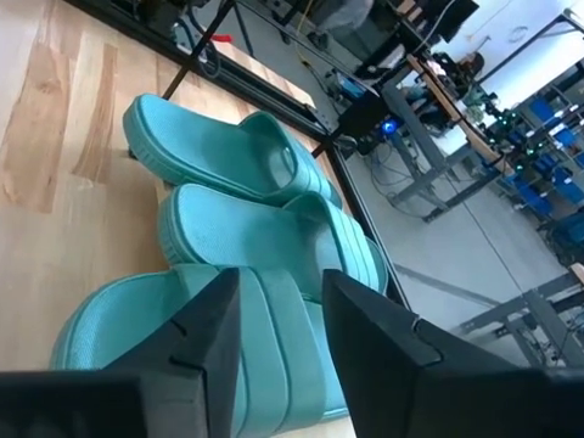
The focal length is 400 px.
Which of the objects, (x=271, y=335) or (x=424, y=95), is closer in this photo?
(x=271, y=335)

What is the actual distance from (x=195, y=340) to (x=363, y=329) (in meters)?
0.03

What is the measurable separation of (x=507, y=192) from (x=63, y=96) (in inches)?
232.31

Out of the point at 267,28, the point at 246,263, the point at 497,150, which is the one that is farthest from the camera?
the point at 267,28

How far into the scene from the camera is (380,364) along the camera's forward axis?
0.07 metres

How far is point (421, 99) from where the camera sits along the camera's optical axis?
12.465 feet

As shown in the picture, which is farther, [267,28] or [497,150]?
[267,28]

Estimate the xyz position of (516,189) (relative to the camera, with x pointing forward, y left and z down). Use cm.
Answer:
(535.7, -286.1, -38.3)

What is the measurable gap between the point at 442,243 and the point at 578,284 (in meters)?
1.26

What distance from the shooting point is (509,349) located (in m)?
3.08

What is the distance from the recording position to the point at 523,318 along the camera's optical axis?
116.29 inches

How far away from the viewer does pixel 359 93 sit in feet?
14.23

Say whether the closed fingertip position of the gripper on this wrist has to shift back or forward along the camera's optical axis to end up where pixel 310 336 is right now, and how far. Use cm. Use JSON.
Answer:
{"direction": "forward", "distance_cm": 12.4}

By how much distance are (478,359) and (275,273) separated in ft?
0.64

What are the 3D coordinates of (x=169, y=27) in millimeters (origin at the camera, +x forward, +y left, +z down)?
(526, 168, -263)

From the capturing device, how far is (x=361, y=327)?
0.08 m

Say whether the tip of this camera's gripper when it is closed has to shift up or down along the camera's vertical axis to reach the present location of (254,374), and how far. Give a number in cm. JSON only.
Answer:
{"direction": "down", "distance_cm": 6.2}

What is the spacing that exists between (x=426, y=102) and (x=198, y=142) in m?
3.76

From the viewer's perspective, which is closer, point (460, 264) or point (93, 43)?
point (93, 43)

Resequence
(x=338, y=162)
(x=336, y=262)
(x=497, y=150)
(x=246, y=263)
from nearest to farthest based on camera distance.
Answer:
(x=246, y=263) < (x=336, y=262) < (x=338, y=162) < (x=497, y=150)

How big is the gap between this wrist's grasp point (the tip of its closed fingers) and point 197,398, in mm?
55

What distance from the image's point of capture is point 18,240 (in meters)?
0.25

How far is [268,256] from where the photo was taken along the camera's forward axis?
0.32 metres

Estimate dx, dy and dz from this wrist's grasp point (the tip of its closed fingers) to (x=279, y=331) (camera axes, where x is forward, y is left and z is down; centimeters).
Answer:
(11.7, 0.7, 4.6)

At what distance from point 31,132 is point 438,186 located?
13.344ft

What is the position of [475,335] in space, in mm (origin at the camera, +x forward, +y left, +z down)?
(3052, -1337, 855)

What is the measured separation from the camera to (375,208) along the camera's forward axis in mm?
3276
